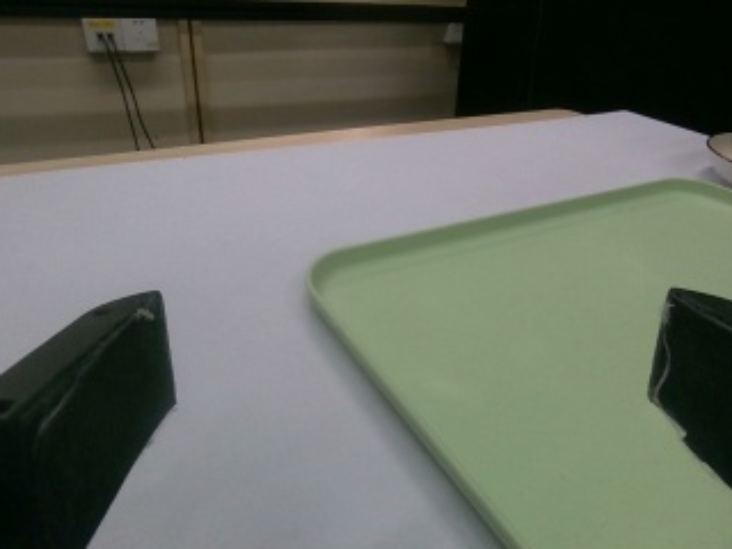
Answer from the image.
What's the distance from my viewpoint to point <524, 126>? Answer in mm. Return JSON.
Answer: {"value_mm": 584}
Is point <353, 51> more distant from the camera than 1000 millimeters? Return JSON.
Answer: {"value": true}
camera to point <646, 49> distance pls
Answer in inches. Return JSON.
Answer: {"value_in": 41}
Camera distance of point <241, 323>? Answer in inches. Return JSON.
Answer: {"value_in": 10}
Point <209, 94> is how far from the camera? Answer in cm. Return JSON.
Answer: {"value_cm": 148}
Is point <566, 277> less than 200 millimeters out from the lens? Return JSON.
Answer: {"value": false}
